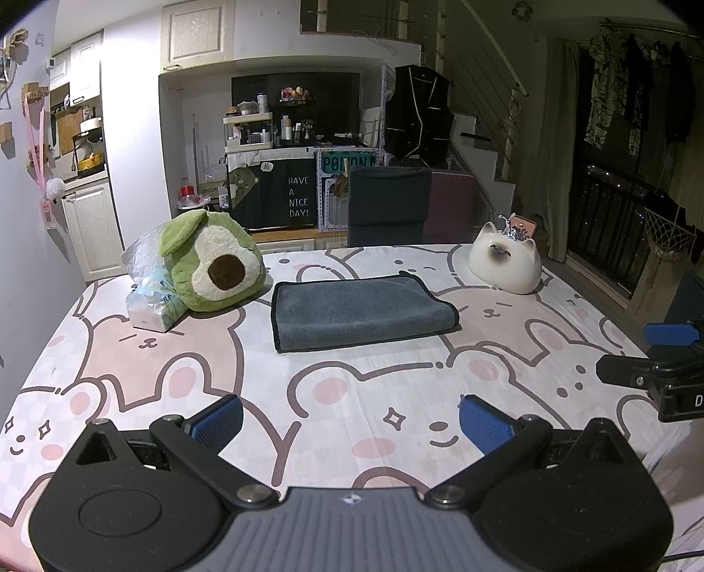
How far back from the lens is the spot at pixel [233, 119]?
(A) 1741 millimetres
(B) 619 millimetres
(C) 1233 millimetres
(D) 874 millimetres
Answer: (A) 1741 millimetres
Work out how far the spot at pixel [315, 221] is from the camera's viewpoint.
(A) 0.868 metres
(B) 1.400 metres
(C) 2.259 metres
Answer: (C) 2.259 metres
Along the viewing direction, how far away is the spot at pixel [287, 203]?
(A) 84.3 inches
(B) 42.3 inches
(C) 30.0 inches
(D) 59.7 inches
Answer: (A) 84.3 inches
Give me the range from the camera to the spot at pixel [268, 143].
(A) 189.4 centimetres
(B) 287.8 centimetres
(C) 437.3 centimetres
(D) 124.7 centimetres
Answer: (A) 189.4 centimetres
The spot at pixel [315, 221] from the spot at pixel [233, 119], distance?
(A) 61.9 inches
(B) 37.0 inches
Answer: (B) 37.0 inches
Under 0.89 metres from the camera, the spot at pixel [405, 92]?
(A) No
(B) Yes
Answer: (A) No
